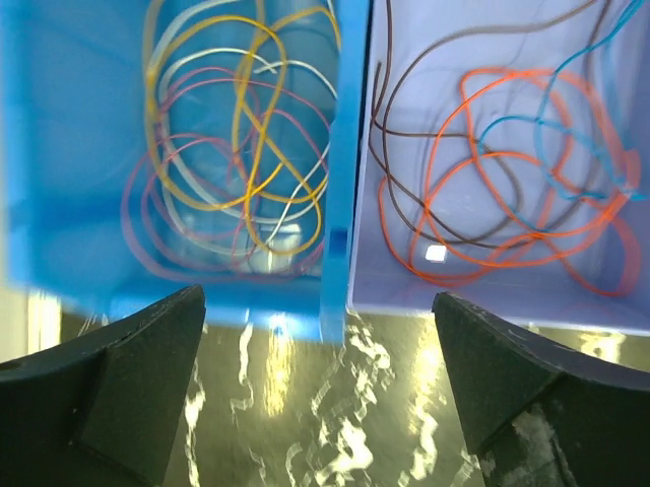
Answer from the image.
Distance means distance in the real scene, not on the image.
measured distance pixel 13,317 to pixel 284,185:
236 mm
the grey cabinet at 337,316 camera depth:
No grey cabinet visible
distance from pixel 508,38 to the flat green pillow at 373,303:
Flat green pillow not visible
